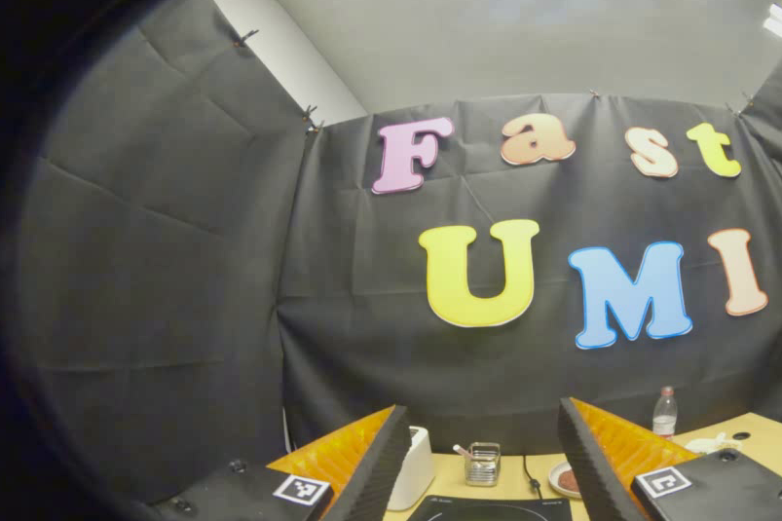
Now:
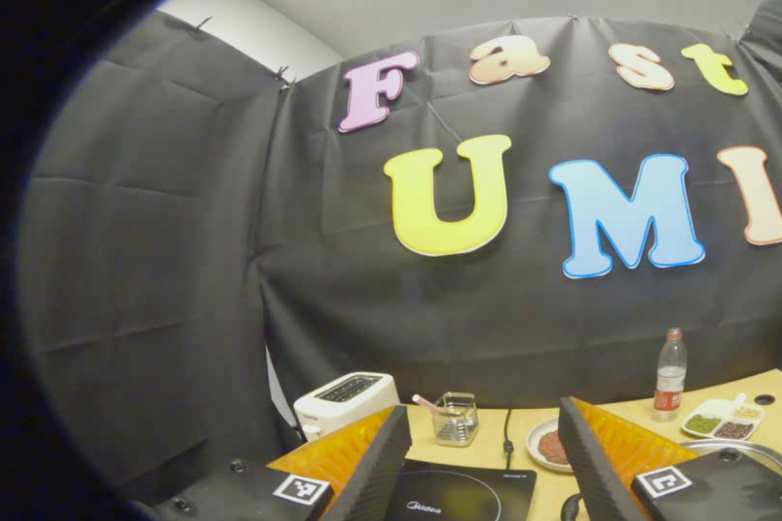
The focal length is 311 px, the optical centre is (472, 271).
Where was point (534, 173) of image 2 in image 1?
[555, 256]
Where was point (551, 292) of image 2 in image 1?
[564, 359]
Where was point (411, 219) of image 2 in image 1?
[445, 292]
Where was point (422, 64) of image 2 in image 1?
[456, 133]
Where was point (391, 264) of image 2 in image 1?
[421, 329]
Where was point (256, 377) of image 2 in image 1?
[271, 421]
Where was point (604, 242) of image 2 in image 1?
[611, 319]
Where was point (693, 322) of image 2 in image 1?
[681, 381]
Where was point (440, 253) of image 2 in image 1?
[471, 325]
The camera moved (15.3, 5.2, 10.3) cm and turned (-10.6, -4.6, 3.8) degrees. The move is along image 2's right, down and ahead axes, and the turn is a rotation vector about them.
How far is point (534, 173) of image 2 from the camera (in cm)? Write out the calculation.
Match in image 1: (555, 256)
Lens distortion: too large to triangulate
Depth by eye ≈ 76.2 cm
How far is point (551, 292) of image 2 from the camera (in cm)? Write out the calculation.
Match in image 1: (564, 359)
Lens distortion: too large to triangulate
Depth by eye ≈ 74.7 cm
